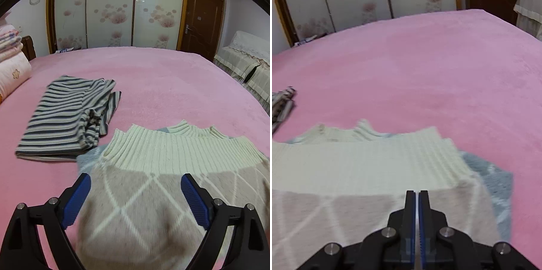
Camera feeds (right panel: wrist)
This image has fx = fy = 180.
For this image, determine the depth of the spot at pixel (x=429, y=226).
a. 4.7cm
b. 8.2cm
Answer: b. 8.2cm
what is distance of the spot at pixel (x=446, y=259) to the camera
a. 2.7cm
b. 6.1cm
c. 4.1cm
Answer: b. 6.1cm
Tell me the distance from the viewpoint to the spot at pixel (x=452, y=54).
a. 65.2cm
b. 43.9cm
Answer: b. 43.9cm
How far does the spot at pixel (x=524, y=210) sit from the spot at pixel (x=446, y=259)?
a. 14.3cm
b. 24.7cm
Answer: a. 14.3cm
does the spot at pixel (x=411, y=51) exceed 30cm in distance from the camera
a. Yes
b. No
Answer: a. Yes
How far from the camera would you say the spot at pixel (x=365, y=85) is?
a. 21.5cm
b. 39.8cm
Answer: b. 39.8cm
